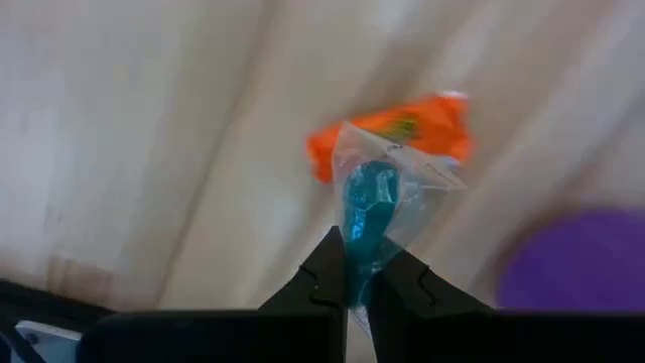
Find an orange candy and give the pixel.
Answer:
(404, 127)

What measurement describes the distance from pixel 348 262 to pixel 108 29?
15.3 cm

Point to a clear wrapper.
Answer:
(372,206)

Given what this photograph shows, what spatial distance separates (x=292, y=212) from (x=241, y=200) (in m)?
0.031

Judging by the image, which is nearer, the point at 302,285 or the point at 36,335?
the point at 302,285

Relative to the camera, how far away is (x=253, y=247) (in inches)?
8.09

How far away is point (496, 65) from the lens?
0.158 metres

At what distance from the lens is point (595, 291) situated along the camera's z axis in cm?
15.2

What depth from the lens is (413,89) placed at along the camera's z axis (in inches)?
6.41

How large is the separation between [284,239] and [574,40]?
184mm

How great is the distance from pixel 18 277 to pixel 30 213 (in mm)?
57

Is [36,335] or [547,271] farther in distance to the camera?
[36,335]

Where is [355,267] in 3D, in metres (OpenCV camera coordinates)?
(0.007, 0.020, 0.079)

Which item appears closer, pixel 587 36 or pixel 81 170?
pixel 587 36

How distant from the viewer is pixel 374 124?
0.158 metres

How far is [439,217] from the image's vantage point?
19.9 centimetres

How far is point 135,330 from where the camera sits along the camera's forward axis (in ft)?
0.115

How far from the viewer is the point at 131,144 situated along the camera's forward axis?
172mm

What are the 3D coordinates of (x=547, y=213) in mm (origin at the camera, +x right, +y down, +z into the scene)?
(137, 18, 199)
